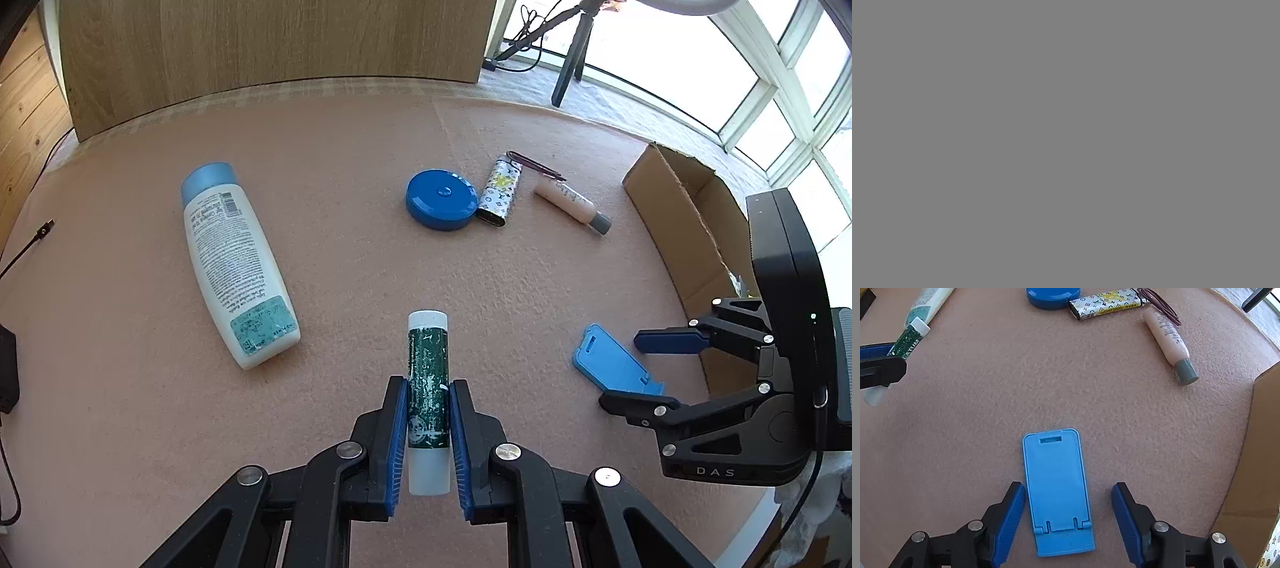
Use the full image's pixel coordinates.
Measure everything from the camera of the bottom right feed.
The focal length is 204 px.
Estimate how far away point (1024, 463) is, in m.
0.123
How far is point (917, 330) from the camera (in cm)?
9.4
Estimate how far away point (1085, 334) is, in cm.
14.9
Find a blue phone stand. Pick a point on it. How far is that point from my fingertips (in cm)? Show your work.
Where the fingertips would meet: pixel (1069, 490), depth ≈ 12.9 cm
Blue phone stand: pixel (1058, 492), depth ≈ 11.9 cm
Forward = object depth − fingertip depth = 11.9 − 12.9 = -1.0 cm
Right of the fingertips ≈ -0.7 cm
Down from the fingertips ≈ -0.2 cm
Distance = √(forward² + right² + down²) = √((-1.0)² + (-0.7)² + (-0.2)²) = 1.2 cm
